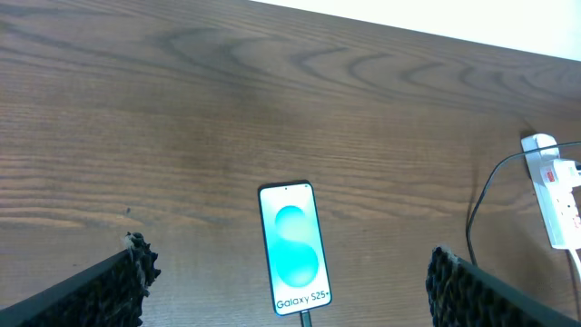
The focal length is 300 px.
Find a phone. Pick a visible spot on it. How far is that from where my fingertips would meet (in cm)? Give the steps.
Where the fingertips would meet: at (290, 268), depth ≈ 9.5 cm
Phone: at (291, 228), depth ≈ 38.0 cm
Forward = object depth - fingertip depth = 38.0 - 9.5 = 28.5 cm
Right of the fingertips ≈ -0.1 cm
Down from the fingertips ≈ 5.0 cm
Total distance = √(forward² + right² + down²) = √(28.5² + (-0.1)² + 5.0²) = 28.9 cm
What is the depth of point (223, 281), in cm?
35.0
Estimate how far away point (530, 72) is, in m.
0.627
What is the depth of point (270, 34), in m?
0.462
